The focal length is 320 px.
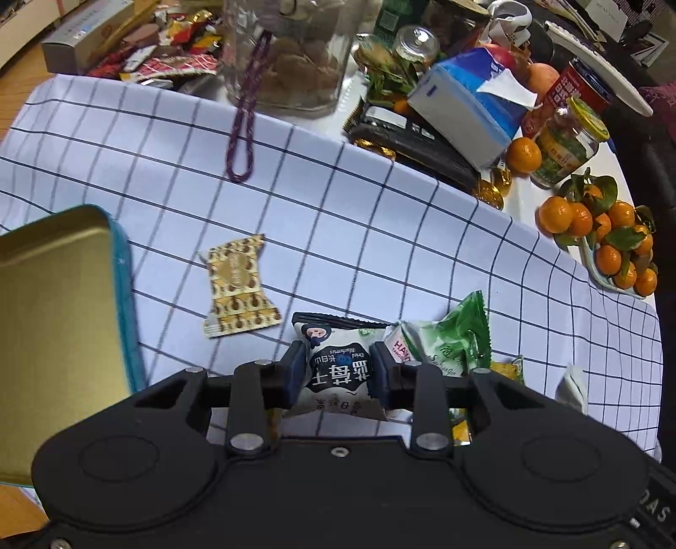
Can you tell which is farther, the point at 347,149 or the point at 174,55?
the point at 174,55

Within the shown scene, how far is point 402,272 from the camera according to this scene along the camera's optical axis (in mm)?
252

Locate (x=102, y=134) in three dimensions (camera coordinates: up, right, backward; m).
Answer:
(0.124, -0.210, -0.197)

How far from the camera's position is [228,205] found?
0.232 m

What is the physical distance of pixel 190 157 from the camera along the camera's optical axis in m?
0.222

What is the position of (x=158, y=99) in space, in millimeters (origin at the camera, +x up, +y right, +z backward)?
(147, -154, -202)

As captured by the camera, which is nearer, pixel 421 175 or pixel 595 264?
pixel 421 175

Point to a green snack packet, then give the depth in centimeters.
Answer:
(456,338), 21.1 centimeters

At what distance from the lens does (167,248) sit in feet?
0.715

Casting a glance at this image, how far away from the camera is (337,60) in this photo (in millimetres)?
237

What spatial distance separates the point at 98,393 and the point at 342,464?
21.6 centimetres

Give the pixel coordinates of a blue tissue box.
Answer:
(469, 106)

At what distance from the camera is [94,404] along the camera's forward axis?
0.537 ft

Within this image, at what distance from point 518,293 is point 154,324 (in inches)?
12.43

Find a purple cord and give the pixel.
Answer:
[243,127]

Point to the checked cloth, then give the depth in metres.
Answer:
(338,233), 0.247 metres

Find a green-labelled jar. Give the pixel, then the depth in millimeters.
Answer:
[565,144], 271 millimeters

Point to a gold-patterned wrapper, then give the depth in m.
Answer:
(238,288), 0.201 m

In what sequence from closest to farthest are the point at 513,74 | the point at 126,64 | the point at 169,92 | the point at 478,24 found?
1. the point at 169,92
2. the point at 126,64
3. the point at 478,24
4. the point at 513,74

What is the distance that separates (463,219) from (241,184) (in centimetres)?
18.6

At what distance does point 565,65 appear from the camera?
1.780 ft

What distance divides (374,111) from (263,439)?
29.9cm

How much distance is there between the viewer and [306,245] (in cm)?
24.1
